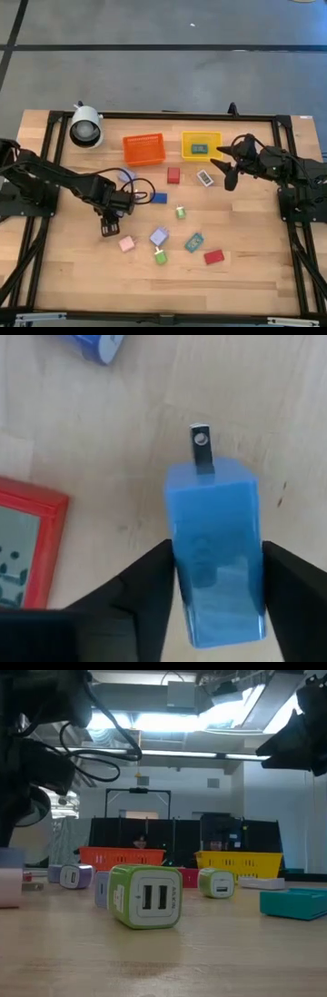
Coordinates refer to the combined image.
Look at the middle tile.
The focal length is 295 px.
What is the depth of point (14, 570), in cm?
12.1
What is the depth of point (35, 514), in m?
0.113
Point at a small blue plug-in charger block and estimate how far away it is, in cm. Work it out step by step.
Location: (215, 553)
Opposite edges: (171, 539), (260, 531)
Span in the image = sqrt((260 - 171)**2 + (539 - 531)**2) = 89 px
Real span ~ 2.7 cm
Depth = focal length * real span / span in the image = 295 * 2.7 / 89 = 8.9 cm
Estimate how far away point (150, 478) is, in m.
0.127
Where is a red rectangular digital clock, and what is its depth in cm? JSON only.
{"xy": [9, 546], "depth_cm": 11.8}
